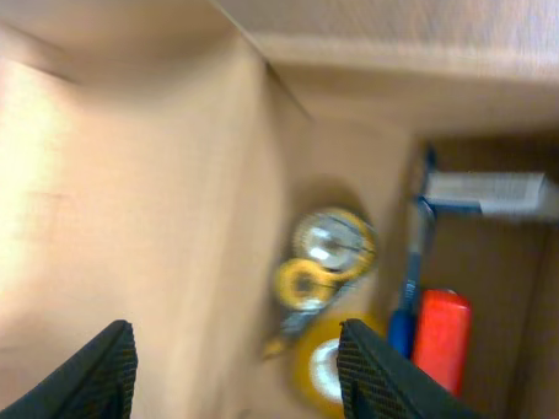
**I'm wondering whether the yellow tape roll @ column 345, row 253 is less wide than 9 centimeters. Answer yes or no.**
yes

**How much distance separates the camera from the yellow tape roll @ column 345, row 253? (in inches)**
8.9 inches

